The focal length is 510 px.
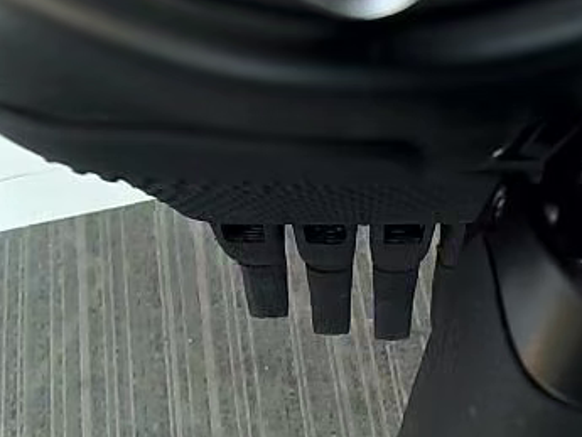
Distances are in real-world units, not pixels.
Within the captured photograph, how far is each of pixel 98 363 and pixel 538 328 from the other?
63.8cm

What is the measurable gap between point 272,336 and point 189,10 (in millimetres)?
555

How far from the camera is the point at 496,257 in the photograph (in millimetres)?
55

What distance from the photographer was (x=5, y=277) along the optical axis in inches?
27.38

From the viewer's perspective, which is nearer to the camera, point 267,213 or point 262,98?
point 262,98

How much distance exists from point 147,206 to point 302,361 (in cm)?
28.6

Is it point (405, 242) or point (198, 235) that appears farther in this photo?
point (198, 235)

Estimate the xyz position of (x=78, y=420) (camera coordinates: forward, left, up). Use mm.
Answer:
(598, 241, -232)

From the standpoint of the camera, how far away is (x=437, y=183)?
0.206ft

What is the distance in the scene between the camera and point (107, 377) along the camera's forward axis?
607mm

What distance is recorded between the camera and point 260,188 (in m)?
0.07

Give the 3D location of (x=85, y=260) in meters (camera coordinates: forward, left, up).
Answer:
(0.678, 0.248, -0.056)

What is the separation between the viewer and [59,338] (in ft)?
2.10

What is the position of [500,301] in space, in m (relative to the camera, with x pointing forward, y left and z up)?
(0.053, -0.023, -0.009)

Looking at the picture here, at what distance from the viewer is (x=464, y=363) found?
0.06 metres

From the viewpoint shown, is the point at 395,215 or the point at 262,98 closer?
the point at 262,98

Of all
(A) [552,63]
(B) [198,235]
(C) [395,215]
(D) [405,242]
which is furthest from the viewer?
(B) [198,235]

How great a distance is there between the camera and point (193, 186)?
0.248ft

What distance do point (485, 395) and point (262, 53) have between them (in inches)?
1.67

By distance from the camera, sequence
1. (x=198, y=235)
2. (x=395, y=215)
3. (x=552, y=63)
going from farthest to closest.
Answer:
(x=198, y=235) → (x=395, y=215) → (x=552, y=63)

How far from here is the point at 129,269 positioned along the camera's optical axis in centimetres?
65.9

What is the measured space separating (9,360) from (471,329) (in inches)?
27.81
